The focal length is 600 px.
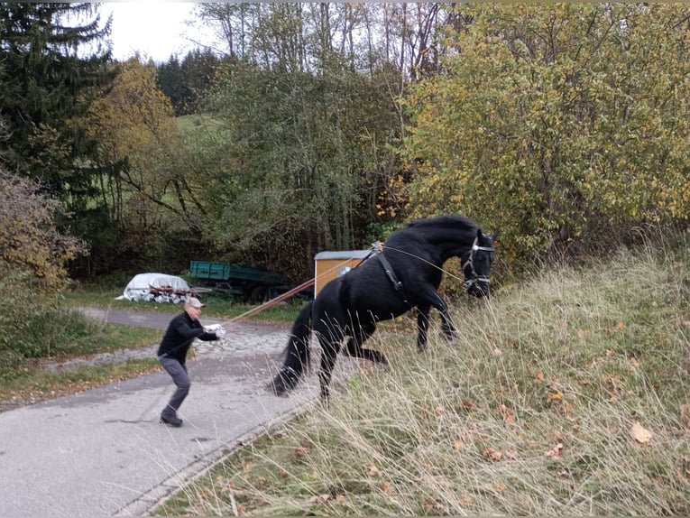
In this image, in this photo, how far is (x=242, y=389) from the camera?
908 cm

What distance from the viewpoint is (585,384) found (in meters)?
4.89

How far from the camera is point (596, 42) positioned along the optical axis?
10.6m

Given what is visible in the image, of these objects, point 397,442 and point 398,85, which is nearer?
point 397,442

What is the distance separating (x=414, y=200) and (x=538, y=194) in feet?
14.0

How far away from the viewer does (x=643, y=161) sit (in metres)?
10.2

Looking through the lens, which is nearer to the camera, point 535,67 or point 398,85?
point 535,67

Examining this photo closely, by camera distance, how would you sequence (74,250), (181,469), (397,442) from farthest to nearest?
1. (74,250)
2. (181,469)
3. (397,442)

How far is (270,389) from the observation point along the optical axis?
6.66 m

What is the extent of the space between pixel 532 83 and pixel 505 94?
533 mm

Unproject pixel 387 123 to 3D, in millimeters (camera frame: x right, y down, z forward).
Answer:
(1584, -5075, 22251)

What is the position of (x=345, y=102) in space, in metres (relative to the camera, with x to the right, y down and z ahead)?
(0.00, -5.60, 21.31)

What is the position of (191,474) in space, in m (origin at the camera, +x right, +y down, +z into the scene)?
(-1.34, 1.87, 5.18)

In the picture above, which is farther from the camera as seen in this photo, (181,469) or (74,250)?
(74,250)

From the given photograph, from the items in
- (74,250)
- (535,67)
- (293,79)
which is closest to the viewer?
(535,67)

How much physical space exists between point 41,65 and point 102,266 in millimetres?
11045

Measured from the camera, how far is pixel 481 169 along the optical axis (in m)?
11.3

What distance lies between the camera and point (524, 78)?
9.88 metres

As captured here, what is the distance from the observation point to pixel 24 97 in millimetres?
24724

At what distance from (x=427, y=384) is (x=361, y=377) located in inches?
46.0

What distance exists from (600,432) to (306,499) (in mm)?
1999

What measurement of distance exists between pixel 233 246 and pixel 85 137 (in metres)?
8.74

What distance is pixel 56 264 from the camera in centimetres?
1420
